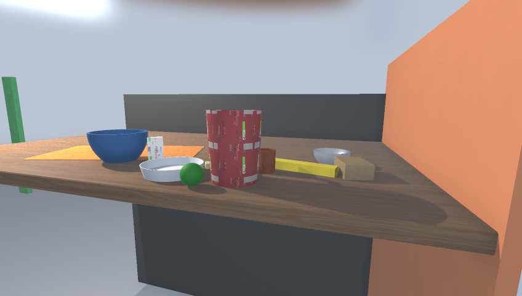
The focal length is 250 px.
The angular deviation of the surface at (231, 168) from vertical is 3 deg.
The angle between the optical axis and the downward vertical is 80 deg.
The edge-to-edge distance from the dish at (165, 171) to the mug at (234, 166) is 3 centimeters.
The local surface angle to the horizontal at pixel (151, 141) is 90 deg.
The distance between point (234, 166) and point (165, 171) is 13 centimeters.
